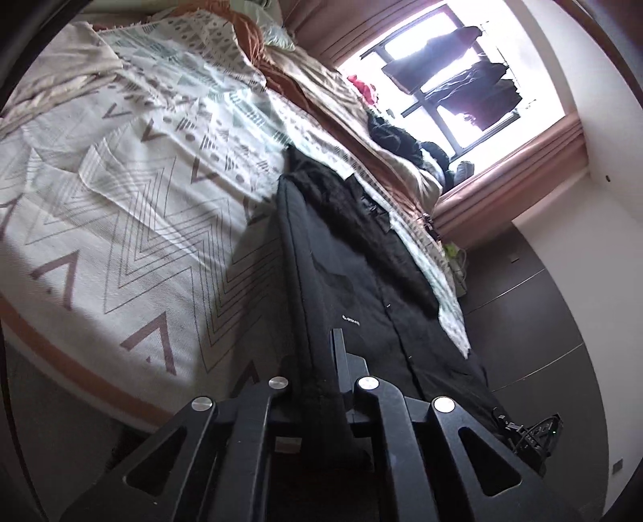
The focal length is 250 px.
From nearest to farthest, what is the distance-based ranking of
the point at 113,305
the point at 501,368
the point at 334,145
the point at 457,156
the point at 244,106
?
1. the point at 113,305
2. the point at 244,106
3. the point at 334,145
4. the point at 501,368
5. the point at 457,156

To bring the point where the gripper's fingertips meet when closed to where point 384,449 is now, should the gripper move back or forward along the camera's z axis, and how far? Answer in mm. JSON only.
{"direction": "back", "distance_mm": 80}

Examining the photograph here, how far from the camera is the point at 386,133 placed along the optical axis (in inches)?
45.17

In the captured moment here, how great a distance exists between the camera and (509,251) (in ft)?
5.50

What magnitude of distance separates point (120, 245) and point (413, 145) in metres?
1.52

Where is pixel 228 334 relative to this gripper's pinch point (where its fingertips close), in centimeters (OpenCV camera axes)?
(-6.9, 1.3, 4.5)

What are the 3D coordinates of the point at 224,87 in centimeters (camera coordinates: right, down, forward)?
(-21.5, -41.7, 41.1)

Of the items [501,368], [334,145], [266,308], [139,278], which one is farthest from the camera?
[501,368]

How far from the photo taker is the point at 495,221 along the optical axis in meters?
1.72

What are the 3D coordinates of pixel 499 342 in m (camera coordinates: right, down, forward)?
(1.324, 0.517, 1.416)

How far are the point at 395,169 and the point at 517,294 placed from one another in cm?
141.7

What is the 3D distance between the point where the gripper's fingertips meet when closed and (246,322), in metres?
0.09

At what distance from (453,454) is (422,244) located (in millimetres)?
1051

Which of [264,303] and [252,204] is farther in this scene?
[252,204]

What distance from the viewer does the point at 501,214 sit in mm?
1655

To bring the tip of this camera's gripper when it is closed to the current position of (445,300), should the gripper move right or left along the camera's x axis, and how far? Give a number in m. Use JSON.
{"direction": "right", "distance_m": 0.472}

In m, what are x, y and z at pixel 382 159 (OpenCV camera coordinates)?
(0.275, -0.492, 0.972)

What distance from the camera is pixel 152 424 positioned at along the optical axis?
0.10 metres

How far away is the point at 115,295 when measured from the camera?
11.9cm

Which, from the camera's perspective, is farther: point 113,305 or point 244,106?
point 244,106

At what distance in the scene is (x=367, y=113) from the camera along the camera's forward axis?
1.29m

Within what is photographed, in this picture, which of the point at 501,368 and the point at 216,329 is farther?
the point at 501,368

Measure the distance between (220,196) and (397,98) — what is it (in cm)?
248.3

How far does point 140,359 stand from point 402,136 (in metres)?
1.51

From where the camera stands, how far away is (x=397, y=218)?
873 mm

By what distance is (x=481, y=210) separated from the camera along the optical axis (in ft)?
5.32

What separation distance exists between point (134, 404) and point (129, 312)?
0.06m
